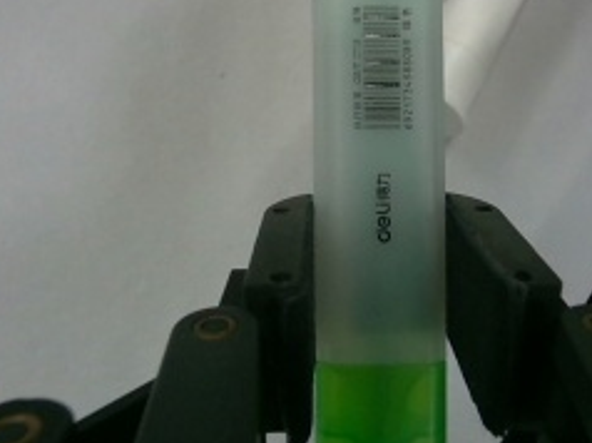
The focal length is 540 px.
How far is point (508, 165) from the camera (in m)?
0.18
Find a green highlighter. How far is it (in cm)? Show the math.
Pixel: (379, 3)
Endpoints: (317, 215), (441, 215)
Span in the image = 441 - 317 = 124 px
Actual span ≈ 2.0 cm
Distance = focal length × actual span / span in the image = 540 × 2.0 / 124 = 8.7 cm
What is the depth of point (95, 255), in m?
0.15
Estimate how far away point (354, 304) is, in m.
0.09
